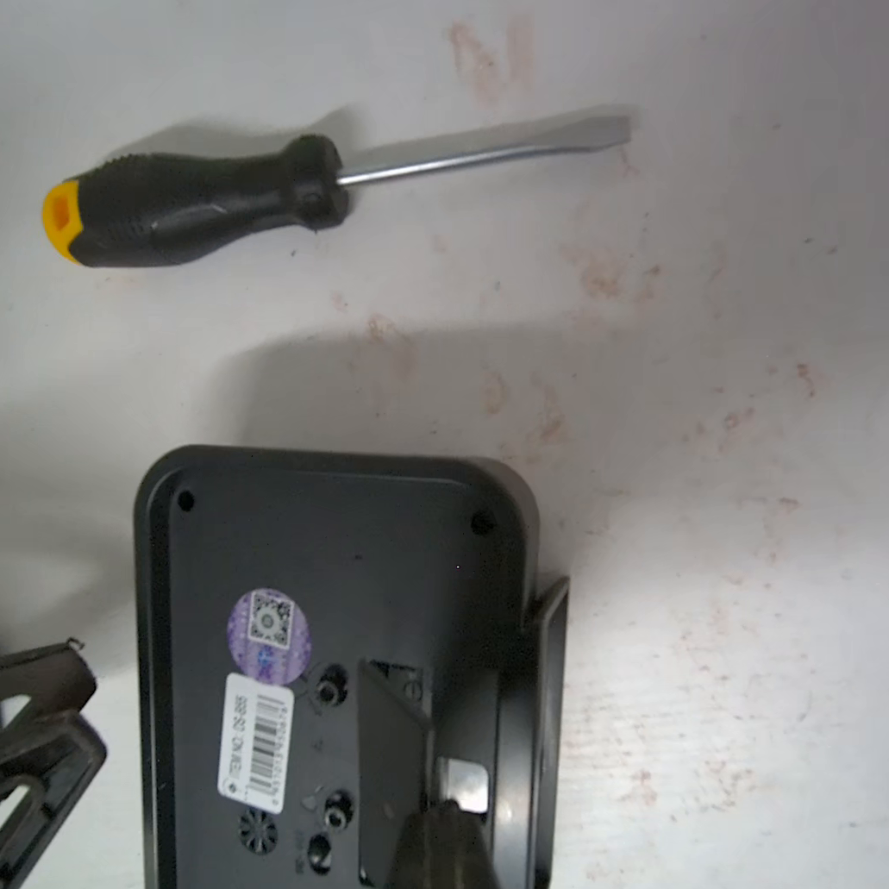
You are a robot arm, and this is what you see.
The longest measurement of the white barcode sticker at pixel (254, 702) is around 31 millimetres.
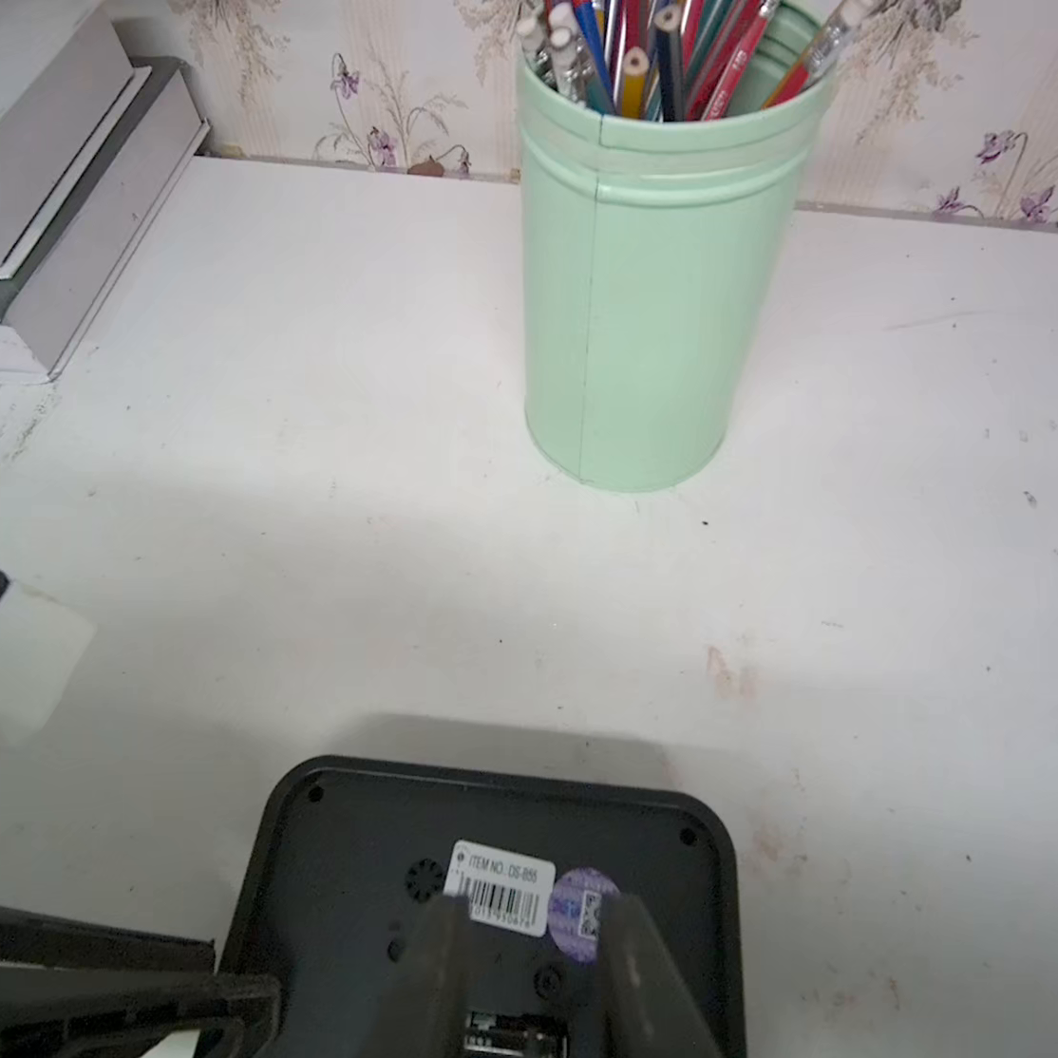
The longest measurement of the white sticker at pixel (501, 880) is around 31 millimetres.
